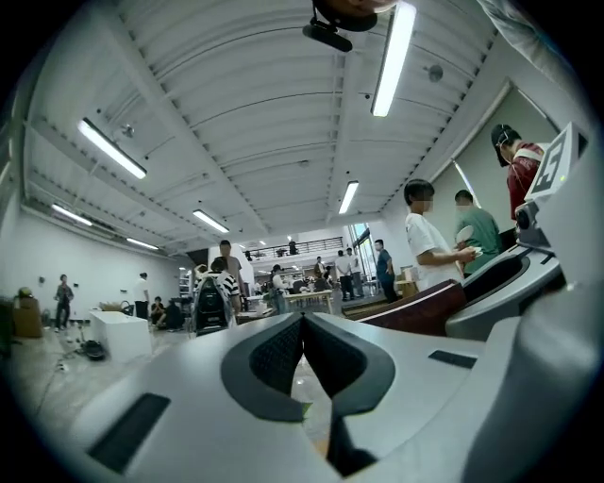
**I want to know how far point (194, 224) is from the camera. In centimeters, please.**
346.9 centimeters, roughly.

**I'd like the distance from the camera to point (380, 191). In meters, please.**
Close to 3.255 meters.

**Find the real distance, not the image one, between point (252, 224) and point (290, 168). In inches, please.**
approx 94.1 inches

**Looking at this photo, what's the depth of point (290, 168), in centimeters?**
Around 225.0 centimeters.

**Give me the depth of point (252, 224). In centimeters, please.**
Somewhere near 412.8 centimeters.

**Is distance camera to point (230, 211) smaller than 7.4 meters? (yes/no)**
Yes

